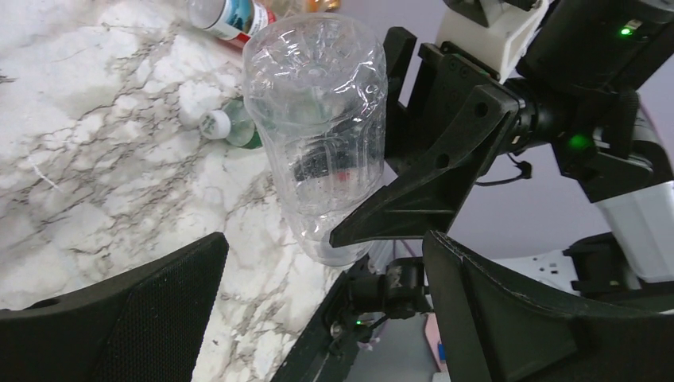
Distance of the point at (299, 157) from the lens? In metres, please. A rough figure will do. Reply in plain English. Seen from the camera, the point at (299, 157) lies at a depth of 0.17 metres.
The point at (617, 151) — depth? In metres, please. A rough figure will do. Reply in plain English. Seen from the camera, the point at (617, 151) lies at a depth of 0.25 metres.
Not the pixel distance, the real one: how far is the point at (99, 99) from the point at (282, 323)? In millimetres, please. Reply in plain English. The direct distance between the point at (99, 99) and the point at (282, 323) works out to 324 millimetres.
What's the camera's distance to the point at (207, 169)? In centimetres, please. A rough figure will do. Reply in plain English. The camera sees the point at (207, 169) at a depth of 39 centimetres.
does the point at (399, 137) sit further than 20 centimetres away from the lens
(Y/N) Y.
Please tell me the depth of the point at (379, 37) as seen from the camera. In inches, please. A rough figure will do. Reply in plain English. From the lens, the point at (379, 37) is about 28 inches away.
